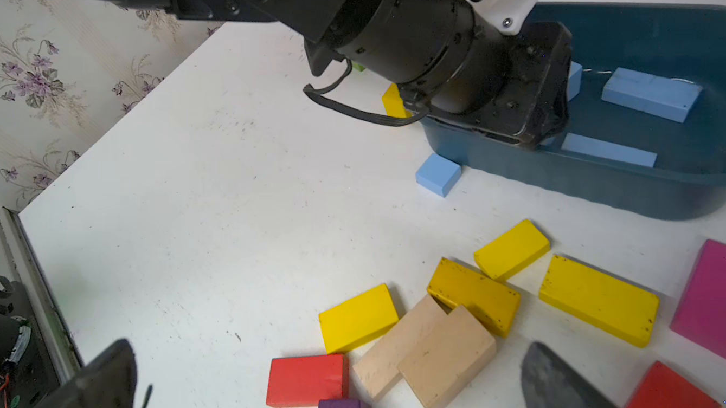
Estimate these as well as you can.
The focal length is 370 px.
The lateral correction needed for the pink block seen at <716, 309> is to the right.
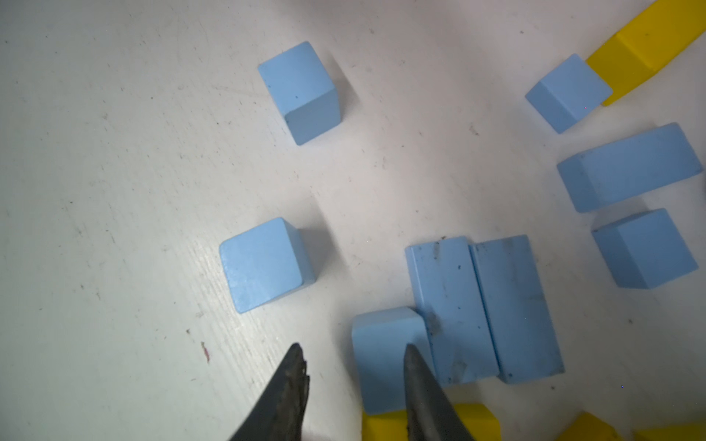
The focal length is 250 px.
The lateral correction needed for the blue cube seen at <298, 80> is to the left.
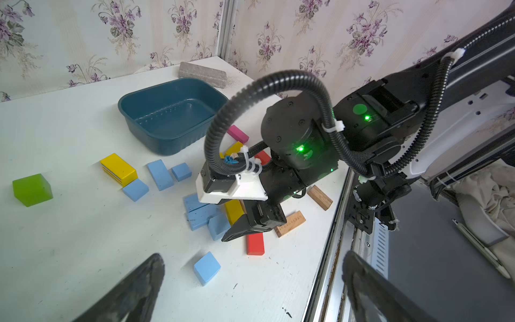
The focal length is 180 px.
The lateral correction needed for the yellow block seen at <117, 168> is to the left.
